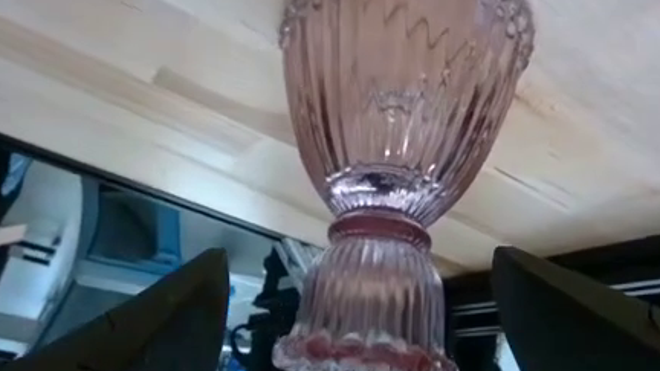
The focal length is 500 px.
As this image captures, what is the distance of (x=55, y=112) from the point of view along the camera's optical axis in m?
0.210

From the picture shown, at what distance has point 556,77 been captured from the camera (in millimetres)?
144

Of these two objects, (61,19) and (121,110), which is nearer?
(61,19)

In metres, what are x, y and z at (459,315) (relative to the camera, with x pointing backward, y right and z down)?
(-0.331, 0.086, 0.087)

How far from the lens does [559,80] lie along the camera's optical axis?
0.145m

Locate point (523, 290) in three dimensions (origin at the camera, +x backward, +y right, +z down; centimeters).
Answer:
(-9.3, 3.6, 2.0)

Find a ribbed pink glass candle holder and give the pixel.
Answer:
(390, 147)

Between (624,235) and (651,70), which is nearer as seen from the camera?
(651,70)

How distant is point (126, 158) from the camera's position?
0.239 meters

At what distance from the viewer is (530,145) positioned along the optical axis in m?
0.177

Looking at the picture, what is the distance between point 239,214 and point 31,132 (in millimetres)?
109

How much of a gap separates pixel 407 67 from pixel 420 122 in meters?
0.014

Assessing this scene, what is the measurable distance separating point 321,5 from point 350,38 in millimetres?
11

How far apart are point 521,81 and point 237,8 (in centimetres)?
8.6

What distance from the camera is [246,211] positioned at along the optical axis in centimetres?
27.3

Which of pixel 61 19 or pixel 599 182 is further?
pixel 599 182

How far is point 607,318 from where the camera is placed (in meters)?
0.071

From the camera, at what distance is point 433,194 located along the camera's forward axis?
0.418ft
